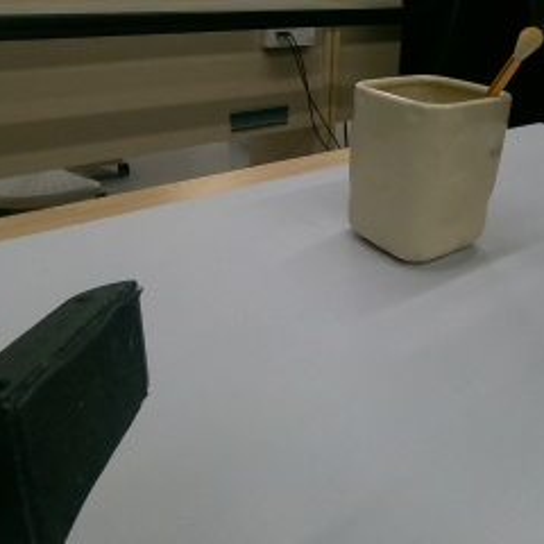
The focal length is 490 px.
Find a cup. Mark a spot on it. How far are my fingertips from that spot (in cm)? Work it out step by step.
Where the fingertips would meet: at (355, 304), depth ≈ 11.4 cm
Cup: at (431, 123), depth ≈ 28.0 cm
Ahead = object depth - fingertip depth = 28.0 - 11.4 = 16.6 cm
Right of the fingertips ≈ 5.8 cm
Down from the fingertips ≈ -9.2 cm
Distance = √(ahead² + right² + down²) = √(16.6² + 5.8² + (-9.2)²) = 19.8 cm
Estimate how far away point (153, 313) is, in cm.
28.4
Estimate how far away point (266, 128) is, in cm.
159.9
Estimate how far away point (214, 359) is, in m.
0.25
